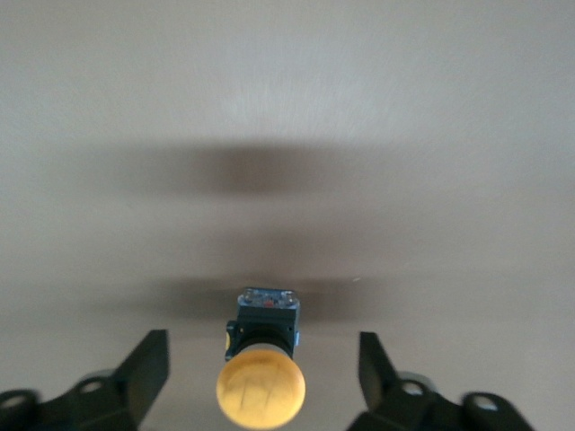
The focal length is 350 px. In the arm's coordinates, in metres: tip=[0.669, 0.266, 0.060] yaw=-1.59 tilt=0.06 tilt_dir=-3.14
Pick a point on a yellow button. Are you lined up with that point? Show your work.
Yellow button: at (261, 385)
Where the gripper would land: (266, 343)
Offset right in the image ≈ -0.001 m
Offset up in the image ≈ -0.008 m
Image right, in the arm's axes = (cos(yaw), sin(yaw)) = (cos(-1.59), sin(-1.59)) = (-0.019, -1.000)
Image up, in the arm's axes = (-sin(yaw), cos(yaw)) = (1.000, -0.019)
Move = offset right × image right + offset up × image up = -0.001 × (-0.019, -1.000) + (-0.008) × (1.000, -0.019) = (-0.008, 0.001) m
Goal = tip + move = (0.669, 0.266) + (-0.008, 0.001) = (0.661, 0.267) m
Distance to move = √((-0.008)² + 0.001²) = 0.008 m
Lined up (within 0.02 m)? 0.008 < 0.02, so yes
